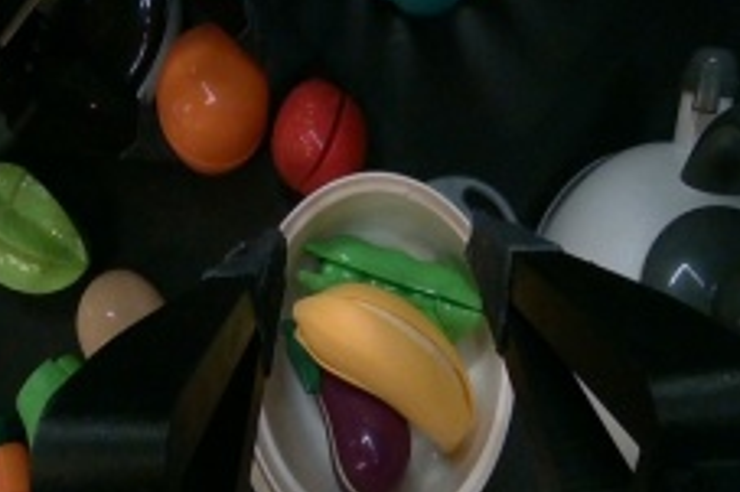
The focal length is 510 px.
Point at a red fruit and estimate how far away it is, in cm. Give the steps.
Pixel: (317, 138)
Edge pixels: (273, 151), (359, 113)
Size in the image = sqrt((359 - 273)**2 + (151 - 113)**2) = 94 px
Real size ~ 4.8 cm
Depth = focal length * real size / size in the image = 510 * 4.8 / 94 = 26.0 cm
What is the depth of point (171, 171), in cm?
30.8
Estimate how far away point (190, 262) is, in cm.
29.3
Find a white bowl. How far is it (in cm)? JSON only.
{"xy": [379, 206], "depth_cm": 24.6}
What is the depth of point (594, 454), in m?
0.10
